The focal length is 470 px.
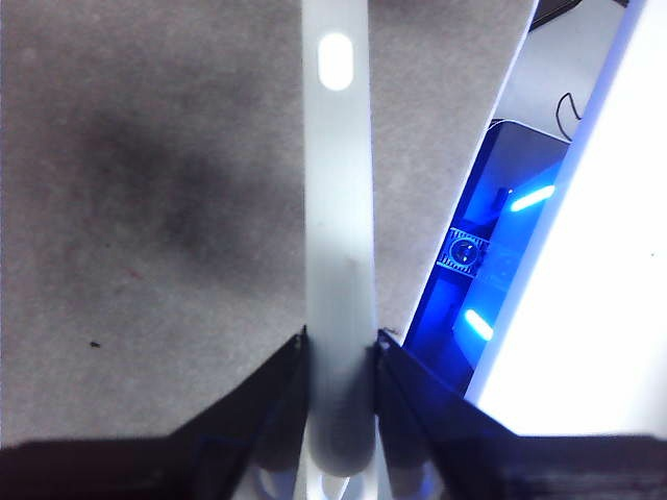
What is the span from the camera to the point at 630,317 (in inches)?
9.96

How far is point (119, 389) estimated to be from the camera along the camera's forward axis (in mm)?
253

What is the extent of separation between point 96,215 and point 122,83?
0.070 metres

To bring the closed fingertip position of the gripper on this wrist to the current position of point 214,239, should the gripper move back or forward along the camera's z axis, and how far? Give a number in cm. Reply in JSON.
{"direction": "forward", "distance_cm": 11.8}

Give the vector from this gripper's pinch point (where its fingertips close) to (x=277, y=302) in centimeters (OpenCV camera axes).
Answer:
(-3.4, 0.1, 11.9)

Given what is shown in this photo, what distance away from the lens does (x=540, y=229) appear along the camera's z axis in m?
0.263

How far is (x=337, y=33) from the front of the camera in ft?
0.383

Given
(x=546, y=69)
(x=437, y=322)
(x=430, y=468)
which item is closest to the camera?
(x=430, y=468)

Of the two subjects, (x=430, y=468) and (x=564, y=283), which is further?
(x=564, y=283)

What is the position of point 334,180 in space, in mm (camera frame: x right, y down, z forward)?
(-2, -17, 117)

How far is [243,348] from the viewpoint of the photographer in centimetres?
25.3

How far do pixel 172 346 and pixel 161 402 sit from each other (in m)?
0.031

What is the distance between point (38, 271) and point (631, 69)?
330 mm

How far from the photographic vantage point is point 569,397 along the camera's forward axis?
25.4cm

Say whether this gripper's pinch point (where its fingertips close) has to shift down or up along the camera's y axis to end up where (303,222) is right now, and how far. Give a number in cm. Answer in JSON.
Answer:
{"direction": "up", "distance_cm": 4.2}

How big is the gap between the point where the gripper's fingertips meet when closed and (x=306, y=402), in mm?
20

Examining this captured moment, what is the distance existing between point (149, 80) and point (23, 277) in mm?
124

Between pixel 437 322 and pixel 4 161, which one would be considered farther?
pixel 437 322

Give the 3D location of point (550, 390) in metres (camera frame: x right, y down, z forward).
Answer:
(0.112, 0.075, 0.254)

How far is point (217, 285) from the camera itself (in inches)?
9.91

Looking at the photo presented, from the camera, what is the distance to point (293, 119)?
250 millimetres

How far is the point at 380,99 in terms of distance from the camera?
250mm

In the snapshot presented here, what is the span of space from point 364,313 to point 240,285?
148 mm

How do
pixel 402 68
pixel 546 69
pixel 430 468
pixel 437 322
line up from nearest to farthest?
pixel 430 468, pixel 402 68, pixel 437 322, pixel 546 69

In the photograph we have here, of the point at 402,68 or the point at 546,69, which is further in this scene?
the point at 546,69

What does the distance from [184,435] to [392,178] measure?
0.196 metres

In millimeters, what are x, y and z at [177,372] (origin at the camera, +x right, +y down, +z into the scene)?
(-87, 65, 253)
